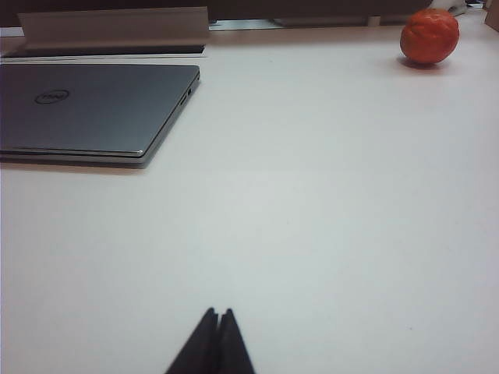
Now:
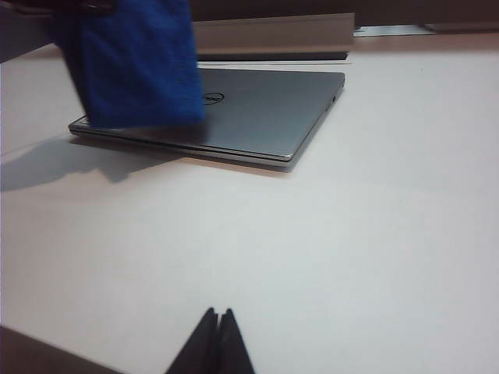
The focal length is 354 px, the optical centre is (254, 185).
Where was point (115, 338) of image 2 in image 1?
out of view
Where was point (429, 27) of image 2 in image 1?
[277, 22]
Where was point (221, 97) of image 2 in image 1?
[66, 94]
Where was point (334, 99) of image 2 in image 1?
[189, 92]
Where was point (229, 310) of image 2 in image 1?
on the gripper
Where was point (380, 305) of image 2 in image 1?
[231, 284]
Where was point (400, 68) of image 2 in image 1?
[251, 61]
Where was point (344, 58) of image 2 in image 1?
[200, 51]
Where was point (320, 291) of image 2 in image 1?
[175, 282]
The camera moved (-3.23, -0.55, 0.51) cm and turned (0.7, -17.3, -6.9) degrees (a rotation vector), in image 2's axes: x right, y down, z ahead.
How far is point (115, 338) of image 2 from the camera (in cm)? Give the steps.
Match in image 1: out of view, so can't triangulate
Estimated depth ≈ 23.1 cm
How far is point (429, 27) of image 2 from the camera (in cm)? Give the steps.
Match in image 1: (277, 22)
Lens distortion: small
Without the rotation = (277, 22) rotated by (-0.7, 17.3, 6.9) degrees = (411, 26)
Disparity in x = 411 − 429 = -18 px
Pixels from centre = 411 − 254 = 157 px
Depth = (focal length × move right − pixels from centre × move ahead) ÷ disparity = (354 × (-3.23) − 157 × 0.51) ÷ (-18) = (-1143.42 − 80.07) ÷ (-18) = -1223.49 ÷ (-18) = 68.0 cm
